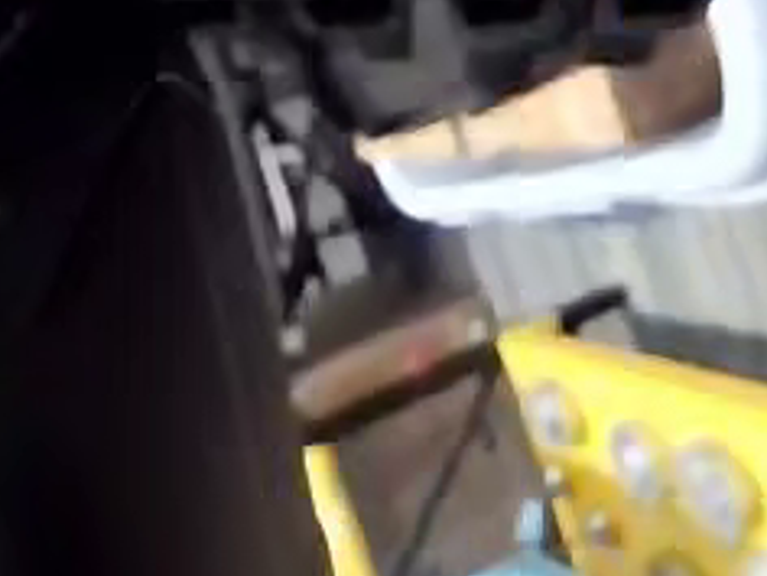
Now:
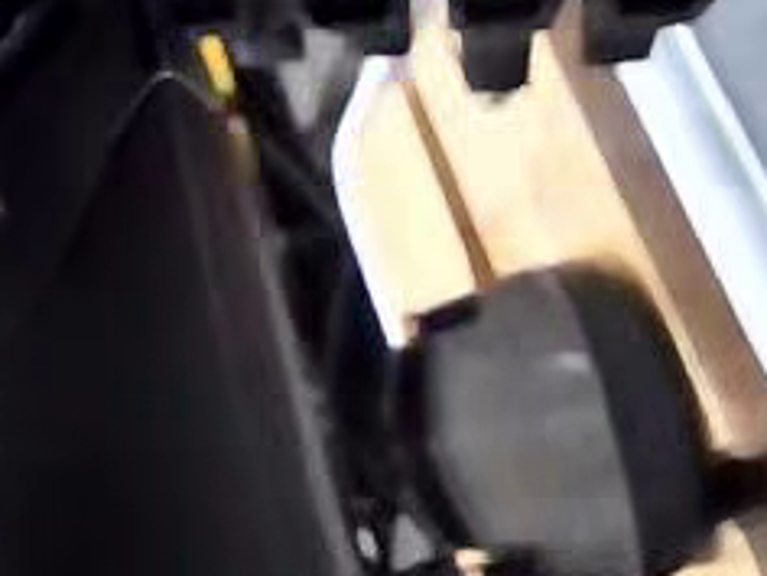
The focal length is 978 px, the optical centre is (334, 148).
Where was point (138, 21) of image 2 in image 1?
on the gripper
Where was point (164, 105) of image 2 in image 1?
on the gripper
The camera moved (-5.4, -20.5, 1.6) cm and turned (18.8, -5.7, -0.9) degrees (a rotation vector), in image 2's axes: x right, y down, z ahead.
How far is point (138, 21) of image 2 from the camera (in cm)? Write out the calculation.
In image 1: it moves with the camera, so can't triangulate
Depth by eye: about 7.3 cm
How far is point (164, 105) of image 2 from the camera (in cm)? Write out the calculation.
In image 1: it moves with the camera, so can't triangulate
Depth by eye: about 7.1 cm
